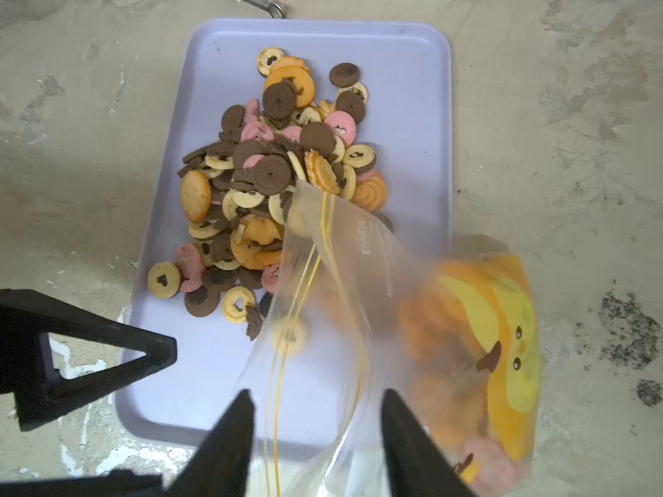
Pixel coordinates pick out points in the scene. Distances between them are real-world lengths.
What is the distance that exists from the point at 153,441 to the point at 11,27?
1.521 feet

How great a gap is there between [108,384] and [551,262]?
334 millimetres

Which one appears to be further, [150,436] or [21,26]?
[21,26]

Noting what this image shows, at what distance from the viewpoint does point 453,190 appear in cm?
26.6

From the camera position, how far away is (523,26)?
30.1 centimetres

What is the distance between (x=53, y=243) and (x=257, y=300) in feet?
0.70

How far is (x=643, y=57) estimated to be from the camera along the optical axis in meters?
0.29

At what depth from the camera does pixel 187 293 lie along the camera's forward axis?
239 mm

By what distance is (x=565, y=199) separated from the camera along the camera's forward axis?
264 millimetres

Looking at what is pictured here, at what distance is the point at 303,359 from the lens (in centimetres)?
23.4

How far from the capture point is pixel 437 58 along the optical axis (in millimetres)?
287

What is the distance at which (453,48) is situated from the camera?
0.969 feet

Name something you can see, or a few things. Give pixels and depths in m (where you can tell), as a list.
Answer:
- ziploc bag [372,301]
- lavender tray [415,86]: 0.282 m

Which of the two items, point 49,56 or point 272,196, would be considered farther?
point 49,56

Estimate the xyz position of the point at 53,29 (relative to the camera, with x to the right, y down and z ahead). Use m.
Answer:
(-0.326, -0.239, 0.306)

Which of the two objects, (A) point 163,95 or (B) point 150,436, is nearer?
(B) point 150,436

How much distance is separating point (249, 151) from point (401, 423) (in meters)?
0.21

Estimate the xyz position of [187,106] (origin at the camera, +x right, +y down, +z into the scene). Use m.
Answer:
(-0.151, -0.138, 0.281)
